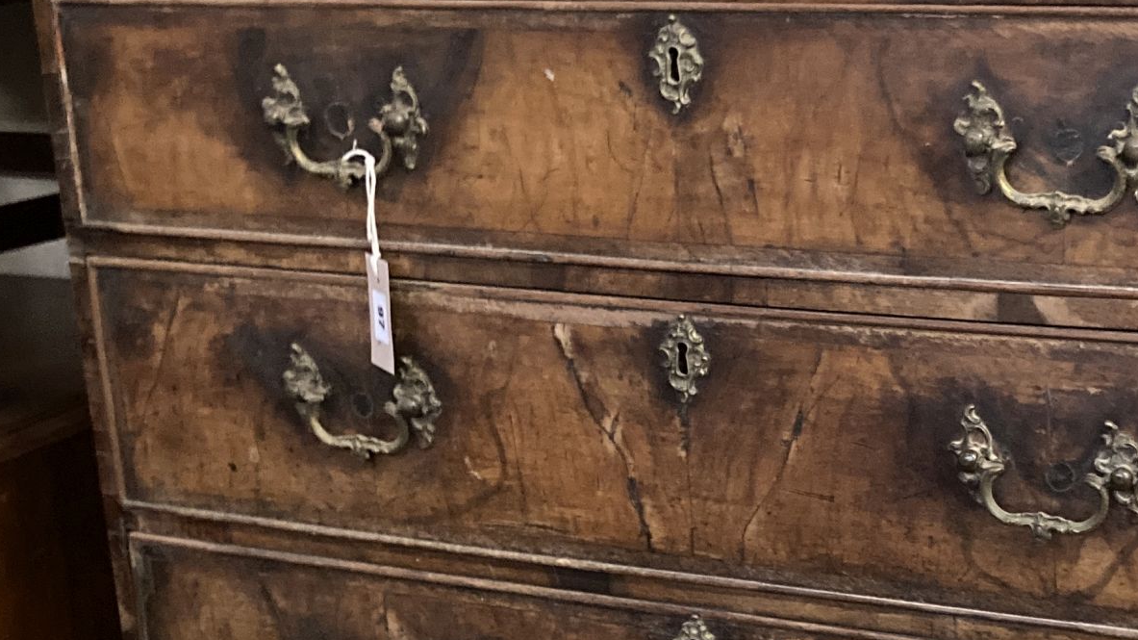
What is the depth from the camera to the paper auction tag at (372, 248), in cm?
140.4
